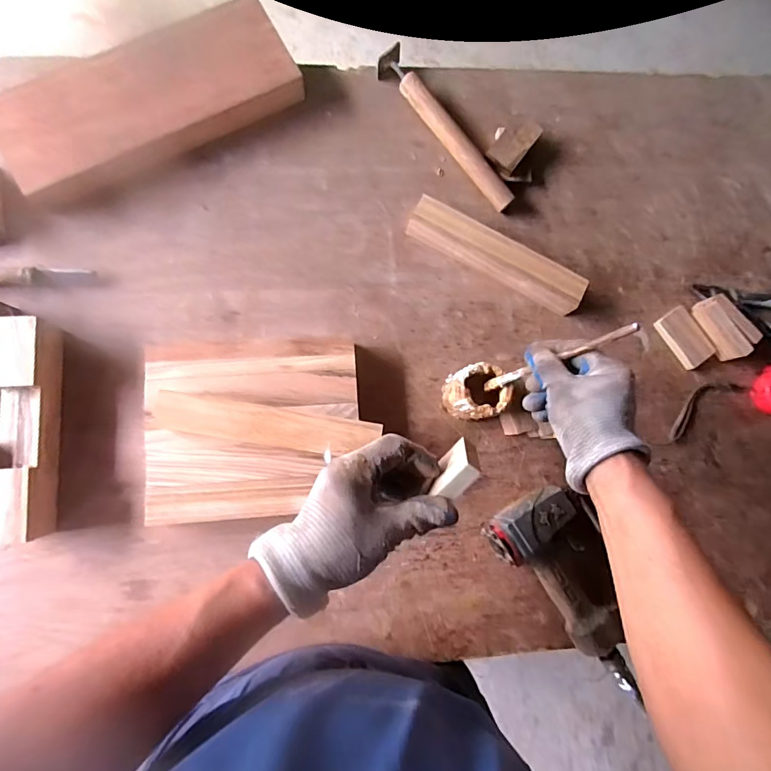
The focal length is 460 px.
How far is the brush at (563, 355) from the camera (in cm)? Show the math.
Edges: (484, 388), (640, 326)
Actual span parallel to the image plane ≈ 17.3 cm
Span in the image = √((640 − 484)² + (388 − 326)²) = 168 px
Depth = focal length × actual span ÷ span in the image = 460 × 17.3 ÷ 168 = 47.4 cm
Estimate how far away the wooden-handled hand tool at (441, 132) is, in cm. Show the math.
Edges: (382, 53), (502, 211)
Actual span parallel to the image plane ≈ 27.7 cm
Span in the image = √((502 − 382)² + (211 − 53)²) = 198 px
Depth = focal length × actual span ÷ span in the image = 460 × 27.7 ÷ 198 = 64.4 cm
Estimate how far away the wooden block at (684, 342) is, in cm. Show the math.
Edges: (666, 312), (704, 363)
Actual span parallel to the image plane ≈ 8.9 cm
Span in the image = √((704 − 666)² + (363 − 312)²) = 64 px
Depth = focal length × actual span ÷ span in the image = 460 × 8.9 ÷ 64 = 64.0 cm
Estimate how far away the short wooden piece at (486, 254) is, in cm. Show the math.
Edges: (411, 212), (581, 301)
Actual span parallel to the image plane ≈ 26.2 cm
Span in the image = √((581 − 411)² + (301 − 212)²) = 192 px
Depth = focal length × actual span ÷ span in the image = 460 × 26.2 ÷ 192 = 62.8 cm
